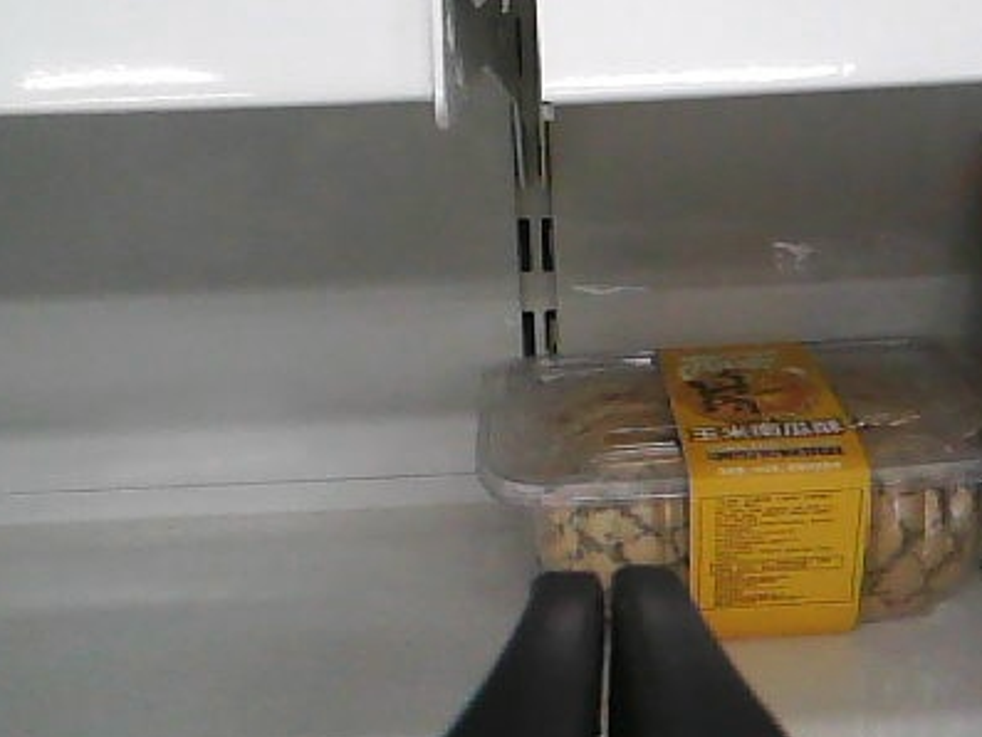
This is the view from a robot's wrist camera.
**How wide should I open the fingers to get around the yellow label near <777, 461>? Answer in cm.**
Around 7.1 centimeters across.

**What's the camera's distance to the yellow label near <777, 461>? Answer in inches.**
I'd estimate 19.3 inches.

